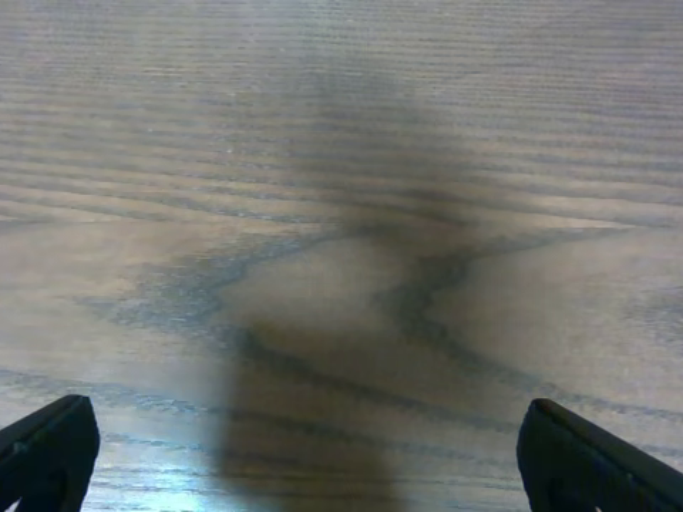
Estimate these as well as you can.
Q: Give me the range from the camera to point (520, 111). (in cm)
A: Approx. 22 cm.
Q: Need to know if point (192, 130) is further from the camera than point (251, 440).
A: Yes.
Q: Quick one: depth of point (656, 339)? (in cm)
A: Approx. 19 cm.
